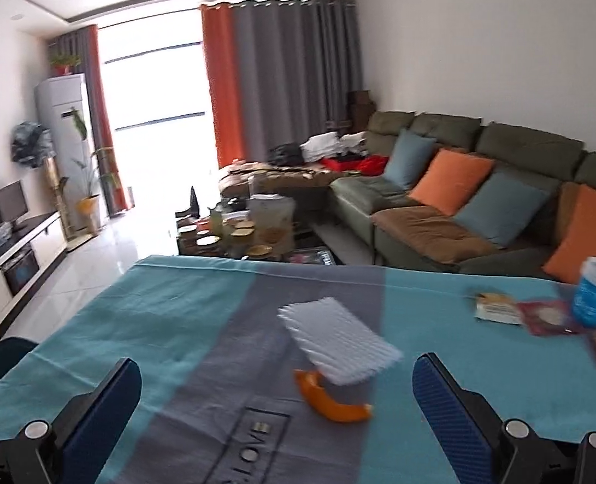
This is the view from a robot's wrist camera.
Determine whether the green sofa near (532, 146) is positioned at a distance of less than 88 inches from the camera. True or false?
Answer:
true
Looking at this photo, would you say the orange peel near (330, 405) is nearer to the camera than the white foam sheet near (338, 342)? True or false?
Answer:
true
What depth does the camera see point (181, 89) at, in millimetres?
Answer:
About 3480 millimetres.
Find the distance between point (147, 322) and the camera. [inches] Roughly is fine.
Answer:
Estimated at 14 inches.
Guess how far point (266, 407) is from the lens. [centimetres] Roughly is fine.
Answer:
I'd estimate 25 centimetres.
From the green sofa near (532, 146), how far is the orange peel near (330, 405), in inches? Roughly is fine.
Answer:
roughly 70 inches
